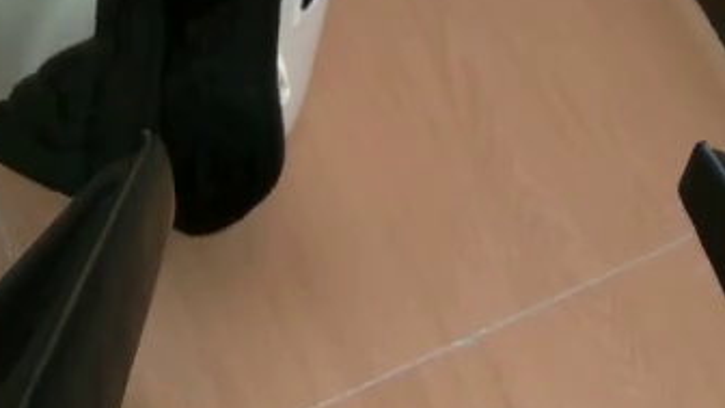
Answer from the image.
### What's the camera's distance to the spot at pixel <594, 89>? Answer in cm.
78.7 centimetres

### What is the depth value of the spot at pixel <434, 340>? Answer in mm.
707 millimetres

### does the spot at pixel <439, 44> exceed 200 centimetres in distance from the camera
no

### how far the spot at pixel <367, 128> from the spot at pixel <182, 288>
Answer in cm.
25.6 centimetres

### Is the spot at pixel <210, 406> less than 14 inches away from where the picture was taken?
no

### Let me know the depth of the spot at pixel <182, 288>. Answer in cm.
71.4 centimetres

